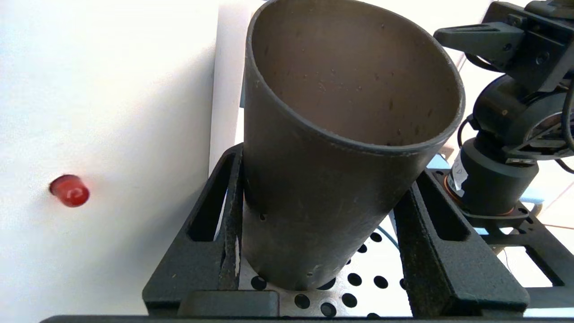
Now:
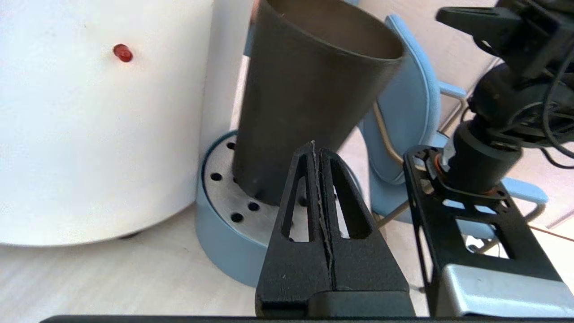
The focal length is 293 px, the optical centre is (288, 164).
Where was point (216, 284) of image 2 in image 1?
out of view
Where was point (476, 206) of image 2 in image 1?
[501, 229]
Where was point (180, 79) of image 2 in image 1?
[164, 193]
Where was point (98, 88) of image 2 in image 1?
[35, 247]
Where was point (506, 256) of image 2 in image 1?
[550, 284]
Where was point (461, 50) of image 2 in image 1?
hidden
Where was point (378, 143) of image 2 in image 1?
hidden
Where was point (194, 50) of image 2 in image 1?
[180, 149]
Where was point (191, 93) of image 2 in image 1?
[181, 204]
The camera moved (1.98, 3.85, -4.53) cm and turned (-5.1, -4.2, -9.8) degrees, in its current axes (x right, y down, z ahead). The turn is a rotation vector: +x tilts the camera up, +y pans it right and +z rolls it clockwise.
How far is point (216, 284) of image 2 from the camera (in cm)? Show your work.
Same point in image 1: out of view, so can't triangulate
Depth ~ 20.5 cm
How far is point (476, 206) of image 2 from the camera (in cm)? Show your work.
Same point in image 1: (501, 229)
Lens distortion: small
Without the rotation = (501, 229) rotated by (5.1, 4.2, 9.8) degrees = (518, 243)
Shift in x = 518 - 476 = 42 px
Pixels from centre = 518 - 288 = 230 px
Depth = (focal length * move right - pixels from centre * move ahead) / shift = (293 * 1.98 - 230 * (-4.53)) / 42 = (580.14 - (-1041.9)) / 42 = 1622.04 / 42 = 38.6 cm
